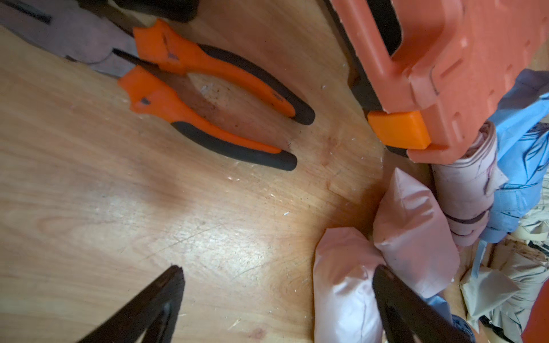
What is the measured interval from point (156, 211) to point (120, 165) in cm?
3.3

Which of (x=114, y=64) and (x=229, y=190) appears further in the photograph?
(x=229, y=190)

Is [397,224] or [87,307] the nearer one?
[87,307]

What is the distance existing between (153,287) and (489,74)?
234 millimetres

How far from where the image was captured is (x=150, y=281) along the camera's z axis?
0.419ft

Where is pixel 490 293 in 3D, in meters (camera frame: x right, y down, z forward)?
(0.353, 0.199, 0.319)

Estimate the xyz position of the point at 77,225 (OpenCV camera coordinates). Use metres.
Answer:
(-0.111, 0.031, 0.107)

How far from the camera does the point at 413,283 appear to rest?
0.179 meters

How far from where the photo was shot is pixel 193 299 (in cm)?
14.2

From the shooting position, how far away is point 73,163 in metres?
0.101

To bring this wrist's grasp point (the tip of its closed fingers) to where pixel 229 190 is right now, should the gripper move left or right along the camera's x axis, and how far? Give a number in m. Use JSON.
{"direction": "left", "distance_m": 0.035}

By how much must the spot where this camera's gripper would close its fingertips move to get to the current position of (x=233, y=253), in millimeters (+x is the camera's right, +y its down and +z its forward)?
(-34, 12, 53)

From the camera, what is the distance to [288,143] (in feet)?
0.486

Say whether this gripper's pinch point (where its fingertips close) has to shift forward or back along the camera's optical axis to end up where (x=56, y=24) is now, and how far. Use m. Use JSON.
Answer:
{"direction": "back", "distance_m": 0.022}

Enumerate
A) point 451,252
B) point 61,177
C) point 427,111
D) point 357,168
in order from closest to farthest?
point 61,177 < point 427,111 < point 357,168 < point 451,252

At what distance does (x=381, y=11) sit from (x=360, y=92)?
0.050 metres

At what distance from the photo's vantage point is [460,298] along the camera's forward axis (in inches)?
13.35

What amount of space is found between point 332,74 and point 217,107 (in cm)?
9.2

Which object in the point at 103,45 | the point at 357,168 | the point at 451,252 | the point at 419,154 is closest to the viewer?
the point at 103,45

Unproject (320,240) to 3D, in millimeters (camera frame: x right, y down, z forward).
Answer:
(40, 65, 181)

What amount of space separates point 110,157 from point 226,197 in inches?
2.70

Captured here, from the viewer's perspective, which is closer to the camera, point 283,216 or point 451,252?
point 283,216

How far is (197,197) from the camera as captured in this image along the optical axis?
0.129 m

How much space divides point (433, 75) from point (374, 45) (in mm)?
37

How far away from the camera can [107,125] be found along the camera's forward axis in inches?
4.08

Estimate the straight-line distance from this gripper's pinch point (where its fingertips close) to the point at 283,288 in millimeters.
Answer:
96

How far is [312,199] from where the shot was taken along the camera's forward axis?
16.8 cm
